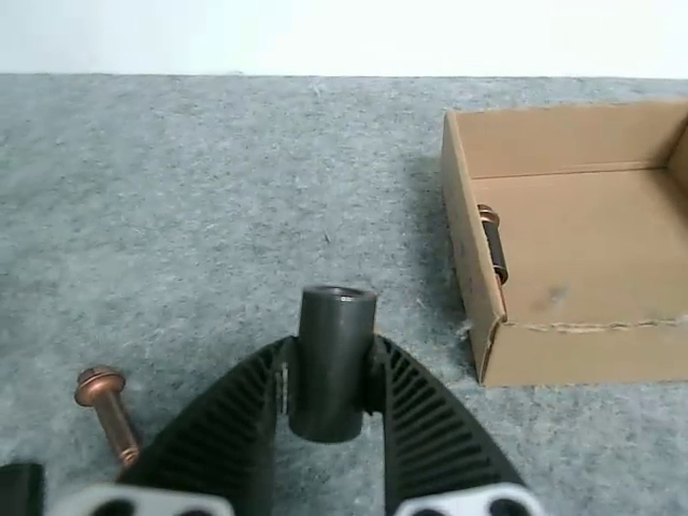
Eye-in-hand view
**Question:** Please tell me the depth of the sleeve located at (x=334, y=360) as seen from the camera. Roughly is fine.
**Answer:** It's roughly 11 cm from the lens.

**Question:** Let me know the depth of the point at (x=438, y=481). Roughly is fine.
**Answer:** Somewhere near 8 cm.

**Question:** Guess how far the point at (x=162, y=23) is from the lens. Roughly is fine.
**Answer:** Depth: 43 cm.

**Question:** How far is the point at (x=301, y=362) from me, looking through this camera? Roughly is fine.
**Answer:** Around 12 cm.

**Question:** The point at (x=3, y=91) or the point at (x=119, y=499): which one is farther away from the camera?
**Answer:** The point at (x=3, y=91) is more distant.

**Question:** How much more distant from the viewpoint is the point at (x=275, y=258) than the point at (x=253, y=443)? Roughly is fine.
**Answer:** Estimated 19 cm.

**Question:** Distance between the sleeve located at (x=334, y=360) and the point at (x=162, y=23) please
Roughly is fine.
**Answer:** About 42 cm, straight-line.

